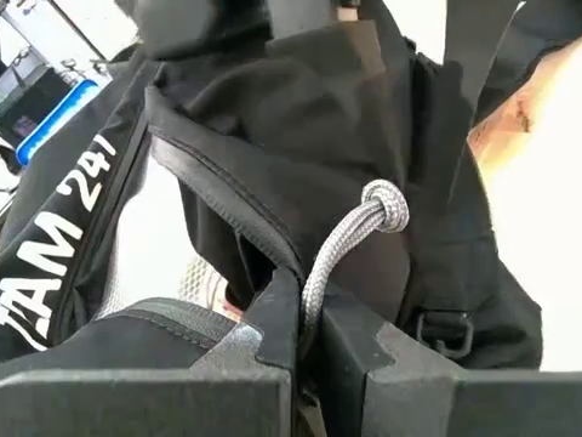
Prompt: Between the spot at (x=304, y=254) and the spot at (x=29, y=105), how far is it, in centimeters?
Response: They're about 263.9 centimeters apart.

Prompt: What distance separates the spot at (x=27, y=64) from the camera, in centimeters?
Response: Its depth is about 218.9 centimeters.

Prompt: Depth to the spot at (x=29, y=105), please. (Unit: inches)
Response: It's about 85.3 inches away.

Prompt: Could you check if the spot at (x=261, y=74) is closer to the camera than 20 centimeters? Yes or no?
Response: yes

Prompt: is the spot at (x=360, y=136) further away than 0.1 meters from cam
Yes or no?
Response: yes

